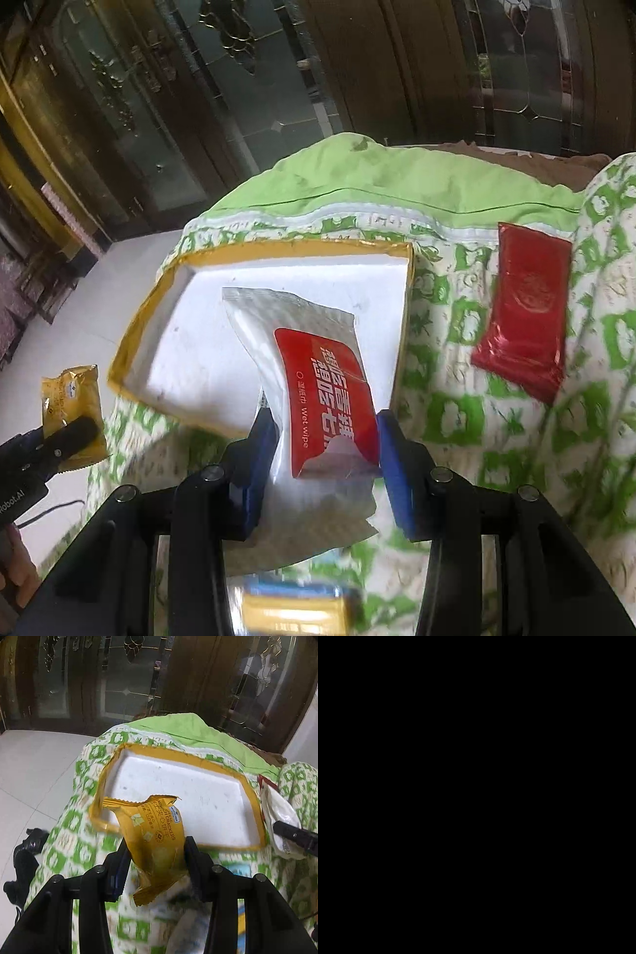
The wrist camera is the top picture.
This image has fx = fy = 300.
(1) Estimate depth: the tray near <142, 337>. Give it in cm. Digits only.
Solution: 31.7
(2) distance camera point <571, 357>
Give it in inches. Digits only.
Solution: 6.3
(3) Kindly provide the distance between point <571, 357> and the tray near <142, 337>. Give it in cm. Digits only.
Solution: 42.6
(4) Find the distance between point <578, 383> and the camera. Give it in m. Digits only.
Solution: 0.134
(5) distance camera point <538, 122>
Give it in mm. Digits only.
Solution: 556
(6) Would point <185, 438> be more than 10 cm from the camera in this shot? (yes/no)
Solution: yes
